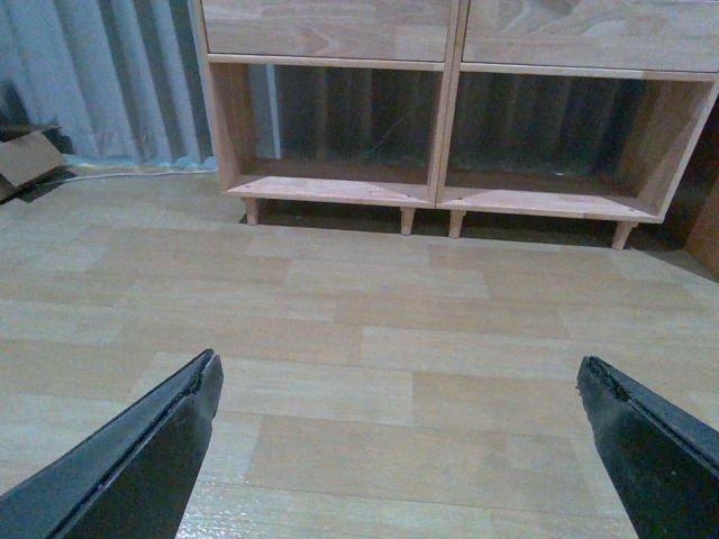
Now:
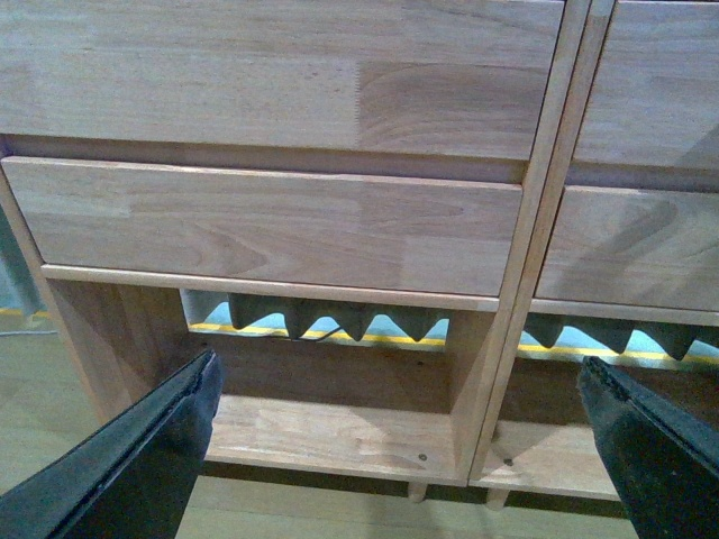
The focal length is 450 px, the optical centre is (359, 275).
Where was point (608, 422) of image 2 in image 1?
on the gripper
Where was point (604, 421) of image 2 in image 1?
on the gripper
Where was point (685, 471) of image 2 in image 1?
on the gripper
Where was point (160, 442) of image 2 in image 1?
on the gripper
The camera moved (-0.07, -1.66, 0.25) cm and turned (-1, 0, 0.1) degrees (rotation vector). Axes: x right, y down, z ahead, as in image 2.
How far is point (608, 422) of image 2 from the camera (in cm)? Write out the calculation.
In image 1: it moves with the camera, so can't triangulate
Depth by eye ≈ 9.0 cm
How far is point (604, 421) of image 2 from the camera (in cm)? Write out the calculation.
In image 1: it moves with the camera, so can't triangulate
Depth by eye ≈ 9.1 cm
